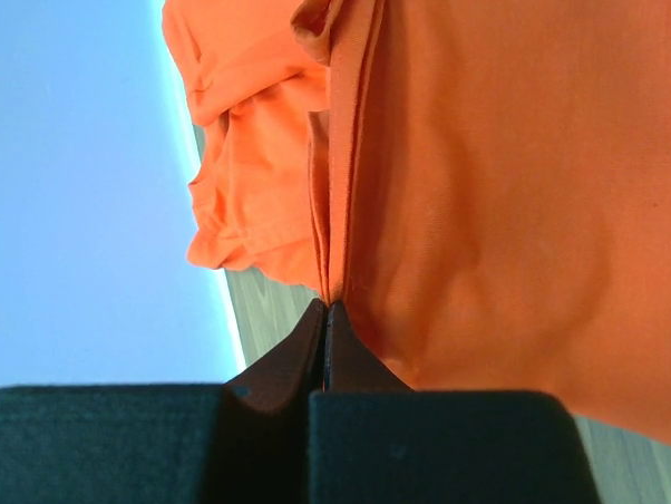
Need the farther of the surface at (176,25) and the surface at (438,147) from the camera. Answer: The surface at (176,25) is the more distant one.
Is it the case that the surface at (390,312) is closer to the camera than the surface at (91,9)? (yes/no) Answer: yes
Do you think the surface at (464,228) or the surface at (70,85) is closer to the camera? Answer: It's the surface at (464,228).
